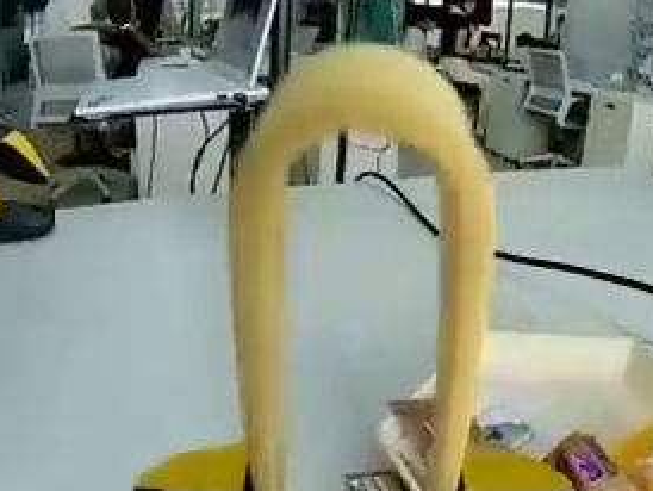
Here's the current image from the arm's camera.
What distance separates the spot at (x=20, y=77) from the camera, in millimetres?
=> 4524 millimetres
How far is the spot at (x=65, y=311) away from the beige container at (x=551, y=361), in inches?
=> 14.0 inches
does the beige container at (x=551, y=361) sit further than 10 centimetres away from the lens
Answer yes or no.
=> yes
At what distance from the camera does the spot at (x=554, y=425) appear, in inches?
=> 9.8 inches
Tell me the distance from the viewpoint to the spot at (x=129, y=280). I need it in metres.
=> 0.412 metres
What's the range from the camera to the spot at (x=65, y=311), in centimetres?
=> 35.9 centimetres
